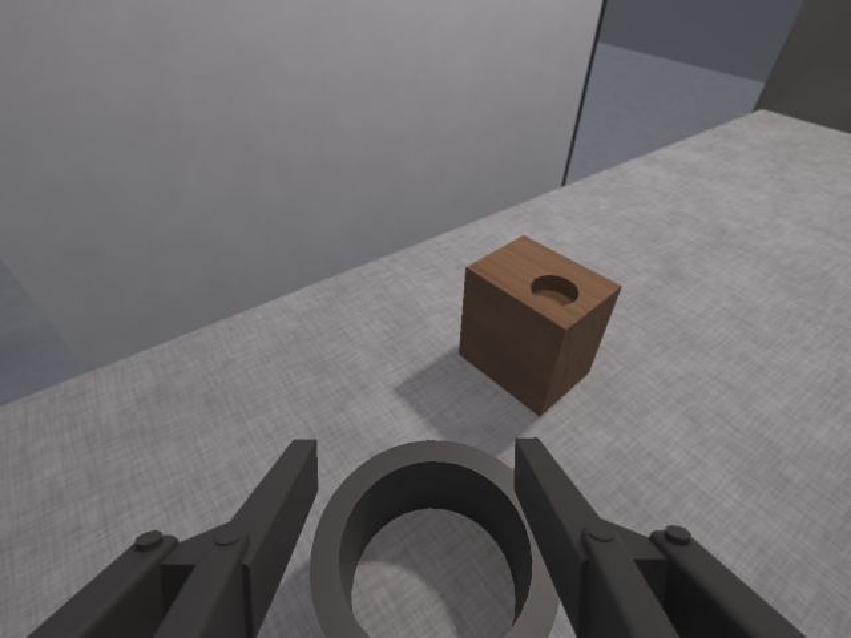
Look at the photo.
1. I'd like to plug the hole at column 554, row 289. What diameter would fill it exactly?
3 cm
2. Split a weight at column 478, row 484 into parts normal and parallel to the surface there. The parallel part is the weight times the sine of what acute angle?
90°
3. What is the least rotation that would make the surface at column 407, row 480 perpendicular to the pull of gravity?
90°
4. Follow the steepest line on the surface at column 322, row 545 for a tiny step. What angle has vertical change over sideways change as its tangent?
0°
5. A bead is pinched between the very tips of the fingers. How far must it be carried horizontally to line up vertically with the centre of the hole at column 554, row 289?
15 cm
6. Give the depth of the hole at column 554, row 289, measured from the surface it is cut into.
1 cm
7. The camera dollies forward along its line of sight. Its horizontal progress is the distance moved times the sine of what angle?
47°
